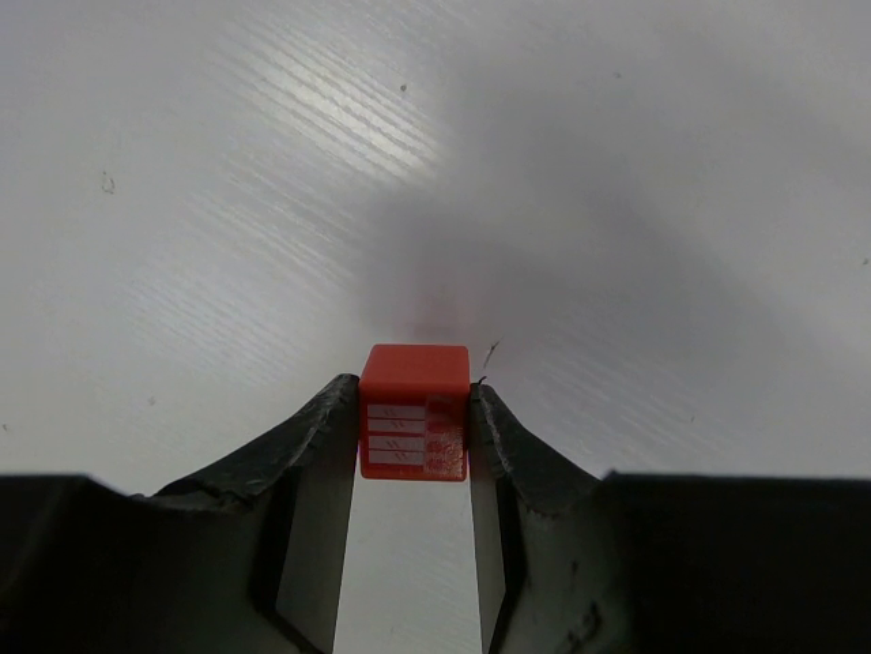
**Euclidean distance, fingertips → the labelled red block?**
0.014 metres

